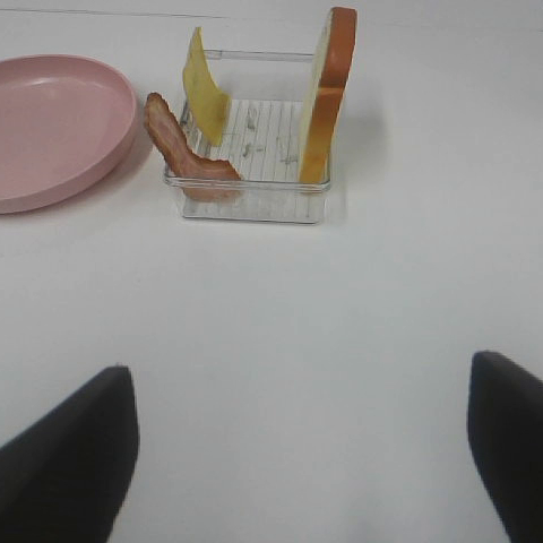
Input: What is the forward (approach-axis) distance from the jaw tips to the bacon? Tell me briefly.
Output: 34.0 cm or so.
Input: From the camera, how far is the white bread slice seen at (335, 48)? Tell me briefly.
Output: It's about 40.8 cm away.
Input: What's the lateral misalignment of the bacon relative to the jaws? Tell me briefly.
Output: It's 9.3 cm left.
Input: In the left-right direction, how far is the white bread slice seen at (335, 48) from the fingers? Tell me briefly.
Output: 3.7 cm right to line up with the white bread slice seen at (335, 48).
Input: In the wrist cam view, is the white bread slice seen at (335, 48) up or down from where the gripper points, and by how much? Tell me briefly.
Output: Target offset 6.3 cm up.
